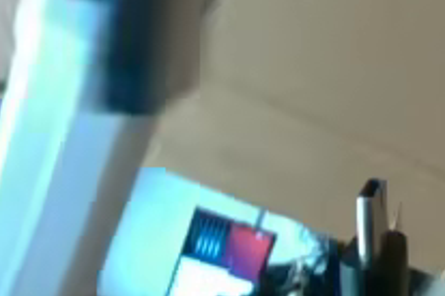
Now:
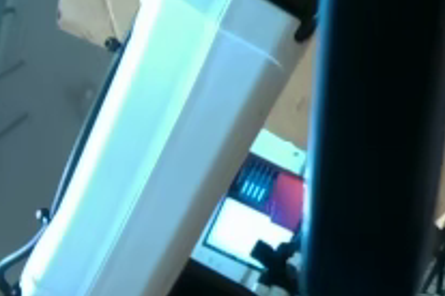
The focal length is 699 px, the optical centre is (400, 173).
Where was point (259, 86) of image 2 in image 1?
moved
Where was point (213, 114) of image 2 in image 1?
moved
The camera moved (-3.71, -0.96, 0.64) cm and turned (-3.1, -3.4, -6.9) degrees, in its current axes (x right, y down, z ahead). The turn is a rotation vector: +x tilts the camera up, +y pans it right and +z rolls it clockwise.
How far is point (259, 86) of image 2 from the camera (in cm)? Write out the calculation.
In image 1: it moved, so can't triangulate
Depth by eye ~ 23.5 cm
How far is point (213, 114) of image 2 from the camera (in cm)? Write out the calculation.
In image 1: it moved, so can't triangulate
Depth by eye ~ 24.0 cm
